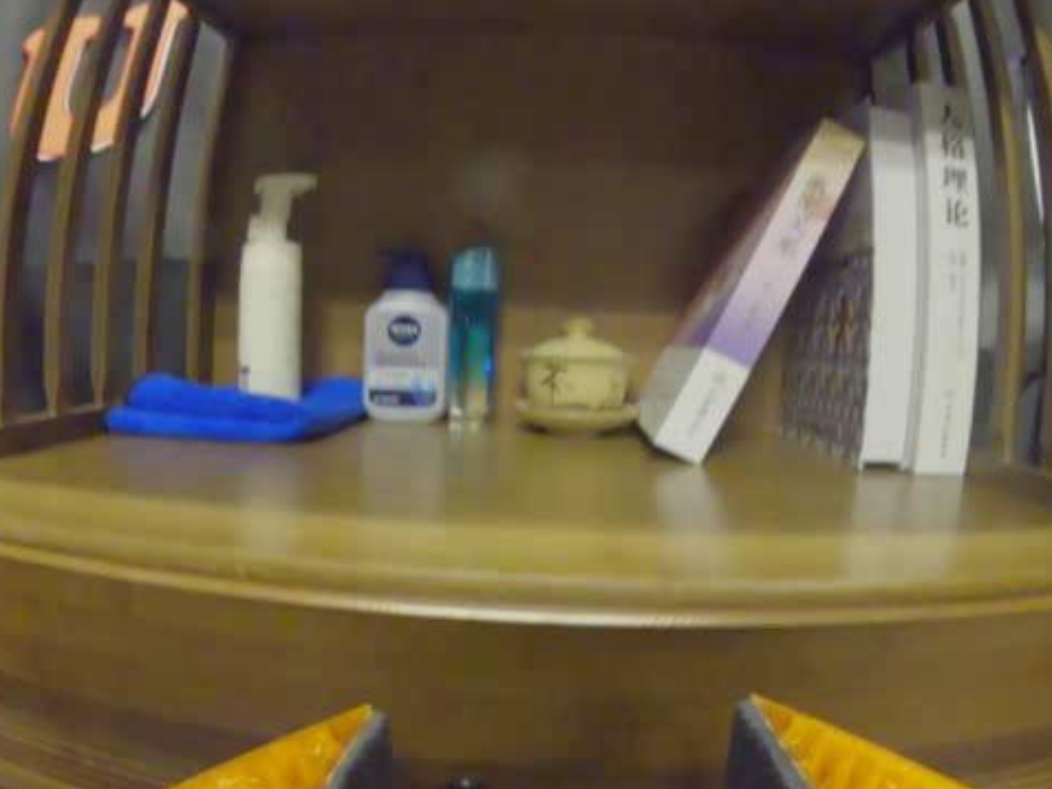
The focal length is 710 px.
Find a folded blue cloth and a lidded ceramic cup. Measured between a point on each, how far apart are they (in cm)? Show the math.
Folded blue cloth: at (232, 408), depth ≈ 39.8 cm
Lidded ceramic cup: at (578, 371), depth ≈ 45.8 cm
Offset across the image ≈ 21.2 cm
Depth offset = 45.8 - 39.8 = 6.0 cm
Distance = √(offset across the image² + depth offset²) = √(21.2² + 6.0²) = 22.0 cm
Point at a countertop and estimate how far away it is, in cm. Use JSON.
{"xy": [534, 525], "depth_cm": 25.2}
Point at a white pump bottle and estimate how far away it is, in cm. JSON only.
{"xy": [274, 287], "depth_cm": 45.4}
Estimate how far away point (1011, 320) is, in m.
0.321
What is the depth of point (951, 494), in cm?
31.2
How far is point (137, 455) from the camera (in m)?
0.333
